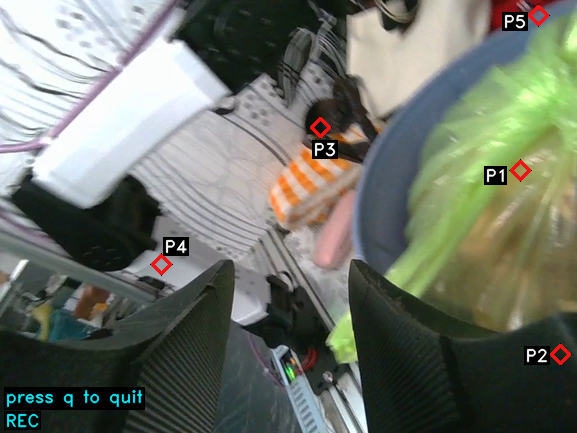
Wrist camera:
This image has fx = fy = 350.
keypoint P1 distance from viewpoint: 19.6 cm
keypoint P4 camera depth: 39.1 cm
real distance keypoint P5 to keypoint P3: 51.4 cm
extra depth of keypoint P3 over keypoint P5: 50.0 cm
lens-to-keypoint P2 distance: 3.5 cm
